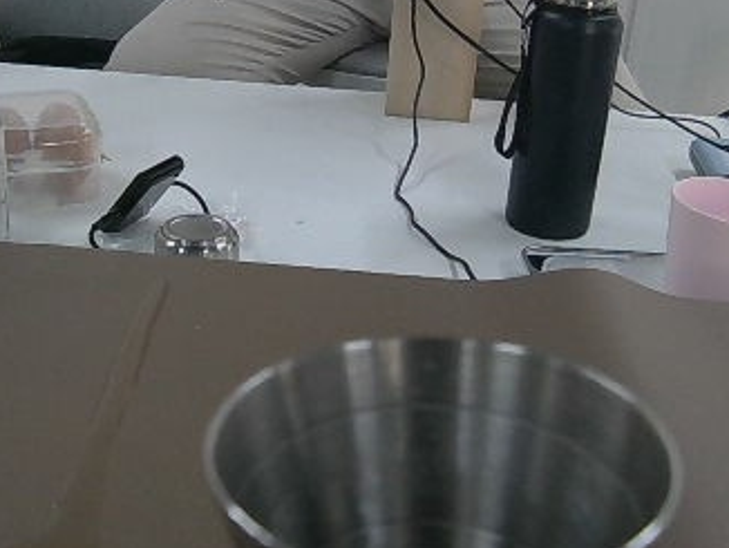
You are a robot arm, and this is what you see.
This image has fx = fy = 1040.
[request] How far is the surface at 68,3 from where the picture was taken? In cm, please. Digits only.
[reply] 219.4
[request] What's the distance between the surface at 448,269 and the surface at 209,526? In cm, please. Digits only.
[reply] 45.8
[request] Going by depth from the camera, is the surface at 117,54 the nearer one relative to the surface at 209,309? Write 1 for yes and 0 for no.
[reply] 0
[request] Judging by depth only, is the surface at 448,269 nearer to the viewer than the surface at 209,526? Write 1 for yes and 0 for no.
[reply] 0
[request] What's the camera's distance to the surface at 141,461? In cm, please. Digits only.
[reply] 39.0
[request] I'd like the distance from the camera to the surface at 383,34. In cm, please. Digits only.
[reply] 148.7
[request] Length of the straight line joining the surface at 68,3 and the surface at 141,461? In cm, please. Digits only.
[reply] 199.8
